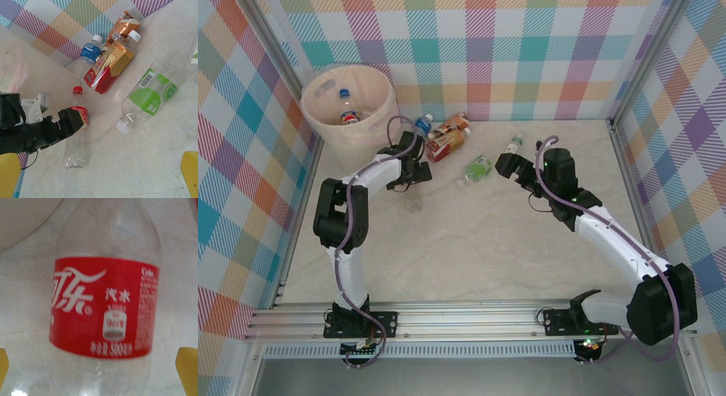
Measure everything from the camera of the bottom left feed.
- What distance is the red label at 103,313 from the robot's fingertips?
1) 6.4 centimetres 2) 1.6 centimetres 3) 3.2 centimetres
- 3)
